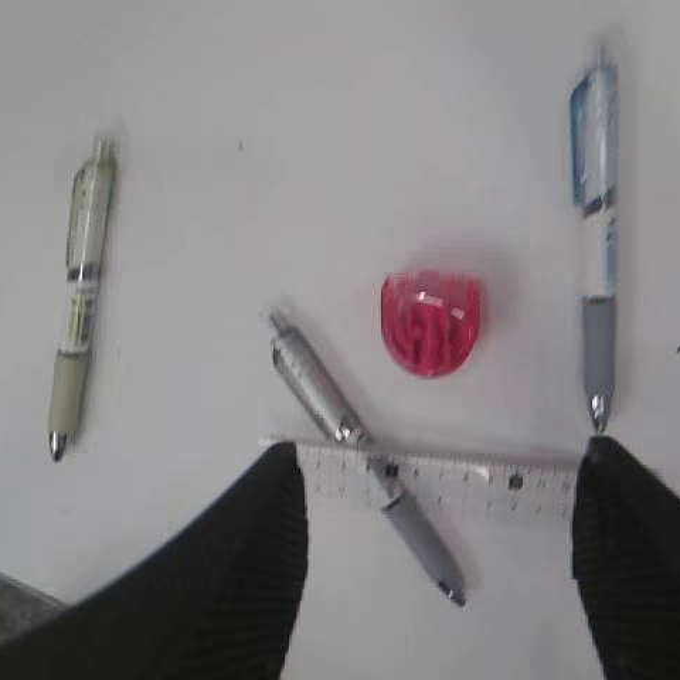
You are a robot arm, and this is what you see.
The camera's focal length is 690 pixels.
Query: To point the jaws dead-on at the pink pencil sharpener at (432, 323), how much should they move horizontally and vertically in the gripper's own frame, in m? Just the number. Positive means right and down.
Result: [+0.001, +0.038]
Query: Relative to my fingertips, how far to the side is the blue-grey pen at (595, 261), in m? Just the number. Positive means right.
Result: +0.061
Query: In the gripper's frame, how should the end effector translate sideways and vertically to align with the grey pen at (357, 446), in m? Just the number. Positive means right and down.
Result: [-0.029, +0.094]
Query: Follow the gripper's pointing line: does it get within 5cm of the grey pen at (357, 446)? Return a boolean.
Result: False
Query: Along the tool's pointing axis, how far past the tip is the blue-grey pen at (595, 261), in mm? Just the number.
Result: 136
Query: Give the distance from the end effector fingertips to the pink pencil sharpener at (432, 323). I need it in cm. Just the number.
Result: 14.0
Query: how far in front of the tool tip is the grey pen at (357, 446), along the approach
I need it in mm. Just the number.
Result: 137
